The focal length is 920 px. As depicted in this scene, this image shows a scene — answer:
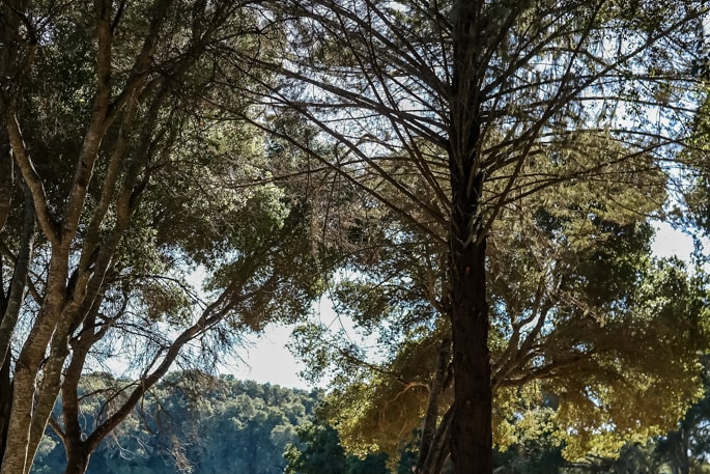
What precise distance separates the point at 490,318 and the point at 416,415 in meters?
2.46

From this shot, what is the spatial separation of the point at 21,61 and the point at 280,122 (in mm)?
3065

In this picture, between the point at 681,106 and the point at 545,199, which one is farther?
the point at 545,199

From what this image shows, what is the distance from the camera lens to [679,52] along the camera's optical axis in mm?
9441

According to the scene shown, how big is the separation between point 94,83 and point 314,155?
3.63 meters

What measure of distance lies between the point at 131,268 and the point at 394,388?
235 inches

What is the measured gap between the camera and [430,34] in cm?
1085

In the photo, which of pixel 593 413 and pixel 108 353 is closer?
pixel 108 353

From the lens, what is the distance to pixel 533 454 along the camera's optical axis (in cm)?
2945

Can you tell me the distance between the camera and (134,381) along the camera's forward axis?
48.1ft

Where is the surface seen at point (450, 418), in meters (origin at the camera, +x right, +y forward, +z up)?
(1.57, 15.26, -3.00)

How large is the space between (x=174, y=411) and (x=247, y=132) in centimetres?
2402

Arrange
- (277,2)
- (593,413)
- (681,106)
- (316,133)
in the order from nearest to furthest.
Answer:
1. (277,2)
2. (681,106)
3. (316,133)
4. (593,413)

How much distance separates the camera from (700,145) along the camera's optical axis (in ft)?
37.0

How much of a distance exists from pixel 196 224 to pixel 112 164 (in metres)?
5.31

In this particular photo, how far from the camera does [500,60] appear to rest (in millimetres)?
10775

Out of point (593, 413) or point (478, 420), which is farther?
point (593, 413)

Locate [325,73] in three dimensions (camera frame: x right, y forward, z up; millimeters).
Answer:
(-335, 10594, 1863)

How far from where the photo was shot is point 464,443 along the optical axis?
1058 cm

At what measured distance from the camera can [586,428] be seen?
60.8 feet

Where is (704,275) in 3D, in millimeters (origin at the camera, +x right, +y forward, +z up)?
(6348, 17169, -706)

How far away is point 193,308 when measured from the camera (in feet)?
49.1

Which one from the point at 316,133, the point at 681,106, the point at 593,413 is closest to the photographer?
the point at 681,106
